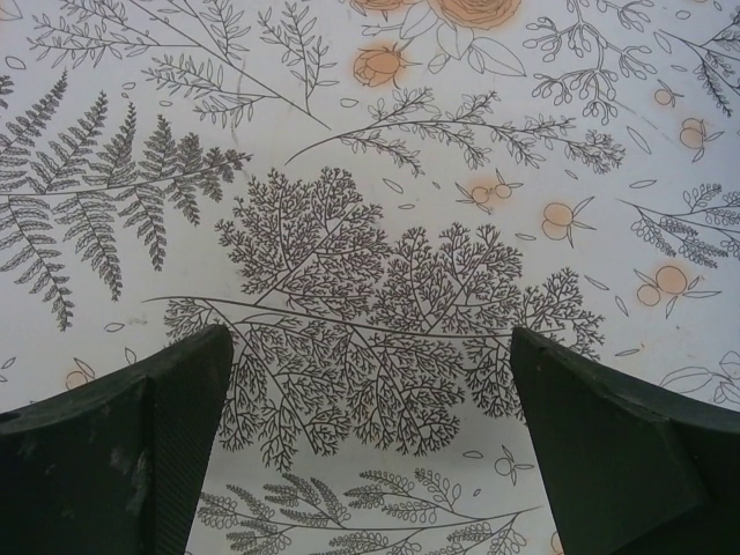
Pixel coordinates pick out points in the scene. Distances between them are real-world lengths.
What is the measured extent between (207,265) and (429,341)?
0.279 ft

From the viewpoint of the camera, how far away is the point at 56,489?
63 mm

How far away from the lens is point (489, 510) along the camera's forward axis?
0.492 ft

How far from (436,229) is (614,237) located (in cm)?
6.8

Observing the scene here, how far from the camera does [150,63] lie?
7.13 inches

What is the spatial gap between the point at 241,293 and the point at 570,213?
0.13 meters

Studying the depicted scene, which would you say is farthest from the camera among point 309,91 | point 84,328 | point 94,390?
point 309,91

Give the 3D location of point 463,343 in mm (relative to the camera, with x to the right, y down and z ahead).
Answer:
(35, 23, 161)

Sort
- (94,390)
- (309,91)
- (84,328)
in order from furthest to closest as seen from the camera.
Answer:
(309,91), (84,328), (94,390)

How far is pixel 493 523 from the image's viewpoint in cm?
14.9

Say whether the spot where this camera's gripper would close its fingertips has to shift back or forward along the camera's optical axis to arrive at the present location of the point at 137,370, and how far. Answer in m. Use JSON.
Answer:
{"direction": "back", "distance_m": 0.050}

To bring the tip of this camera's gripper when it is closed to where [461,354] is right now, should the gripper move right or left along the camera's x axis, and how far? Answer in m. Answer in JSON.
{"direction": "right", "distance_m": 0.033}

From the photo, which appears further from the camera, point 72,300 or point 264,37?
point 264,37

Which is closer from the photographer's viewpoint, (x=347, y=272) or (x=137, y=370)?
(x=137, y=370)

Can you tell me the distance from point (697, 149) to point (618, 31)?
6.0cm

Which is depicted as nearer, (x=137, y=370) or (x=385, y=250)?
(x=137, y=370)

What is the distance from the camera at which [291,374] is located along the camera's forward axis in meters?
0.16

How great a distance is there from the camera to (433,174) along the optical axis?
0.17m

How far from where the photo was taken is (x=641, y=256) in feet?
0.56

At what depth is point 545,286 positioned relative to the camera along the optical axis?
0.17 m

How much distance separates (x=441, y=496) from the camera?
0.15 meters

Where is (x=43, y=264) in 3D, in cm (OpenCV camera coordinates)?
(-11.7, -0.5, 16.3)

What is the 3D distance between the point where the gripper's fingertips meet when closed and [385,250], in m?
0.04

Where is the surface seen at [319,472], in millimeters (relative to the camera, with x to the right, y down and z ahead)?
(-15, 65, 151)

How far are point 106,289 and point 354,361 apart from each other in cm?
9.3

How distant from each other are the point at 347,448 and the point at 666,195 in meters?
0.15

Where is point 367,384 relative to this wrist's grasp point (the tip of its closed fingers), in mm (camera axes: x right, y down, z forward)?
(-1, 18, 8)
